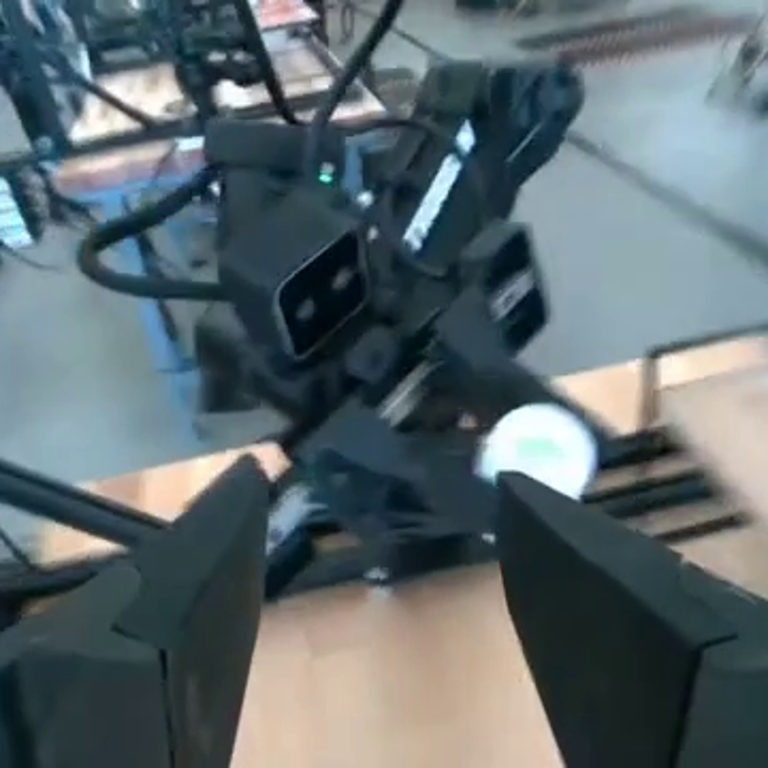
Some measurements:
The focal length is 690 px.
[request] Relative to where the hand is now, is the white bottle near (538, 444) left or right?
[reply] right
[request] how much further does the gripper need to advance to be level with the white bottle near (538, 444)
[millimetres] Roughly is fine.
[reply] 96
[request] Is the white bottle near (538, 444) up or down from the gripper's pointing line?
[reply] down
